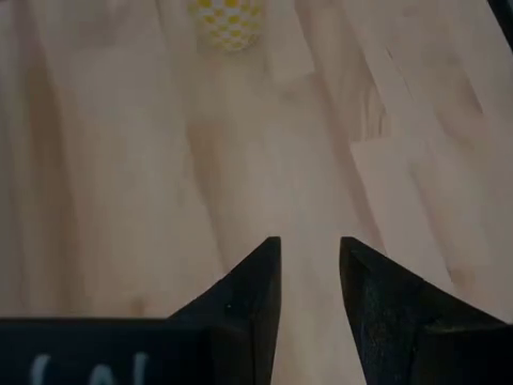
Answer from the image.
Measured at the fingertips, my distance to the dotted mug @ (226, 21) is 0.235 m.
